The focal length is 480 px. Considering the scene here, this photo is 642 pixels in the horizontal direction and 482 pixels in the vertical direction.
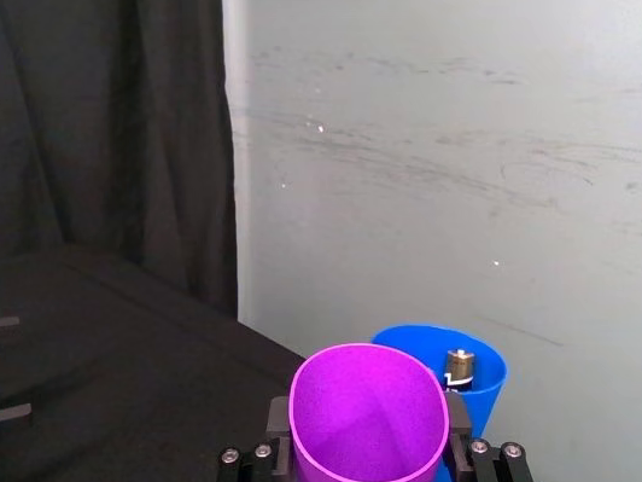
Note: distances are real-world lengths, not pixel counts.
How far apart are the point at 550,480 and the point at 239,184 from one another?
2.424ft

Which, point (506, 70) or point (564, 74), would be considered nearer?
point (564, 74)

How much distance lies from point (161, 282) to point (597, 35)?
612 mm

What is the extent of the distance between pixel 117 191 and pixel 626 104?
748 millimetres

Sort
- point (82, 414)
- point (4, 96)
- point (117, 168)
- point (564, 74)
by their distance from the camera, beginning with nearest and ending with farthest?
point (82, 414), point (564, 74), point (4, 96), point (117, 168)

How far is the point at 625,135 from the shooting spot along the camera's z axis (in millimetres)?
515

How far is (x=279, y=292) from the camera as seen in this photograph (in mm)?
981

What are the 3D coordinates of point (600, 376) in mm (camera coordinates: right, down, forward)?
(365, 177, 603)

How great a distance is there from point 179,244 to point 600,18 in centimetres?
73.6

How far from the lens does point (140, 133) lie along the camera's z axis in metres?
0.81

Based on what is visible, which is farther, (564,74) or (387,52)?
(387,52)

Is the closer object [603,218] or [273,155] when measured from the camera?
[603,218]

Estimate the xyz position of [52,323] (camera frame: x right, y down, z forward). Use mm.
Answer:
(-319, 98, 565)

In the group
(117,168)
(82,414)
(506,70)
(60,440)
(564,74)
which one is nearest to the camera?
(60,440)

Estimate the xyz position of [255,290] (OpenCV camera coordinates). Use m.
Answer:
(-0.142, 0.108, 1.031)

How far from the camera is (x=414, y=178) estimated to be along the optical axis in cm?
70.1

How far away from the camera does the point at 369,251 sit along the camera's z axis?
79.5cm

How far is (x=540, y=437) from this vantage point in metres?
0.69

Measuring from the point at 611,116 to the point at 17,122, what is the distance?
77.0 cm

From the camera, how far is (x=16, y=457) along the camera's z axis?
38.2 centimetres

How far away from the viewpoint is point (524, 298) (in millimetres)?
642

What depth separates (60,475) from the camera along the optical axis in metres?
0.36

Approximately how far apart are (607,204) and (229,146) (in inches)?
24.14
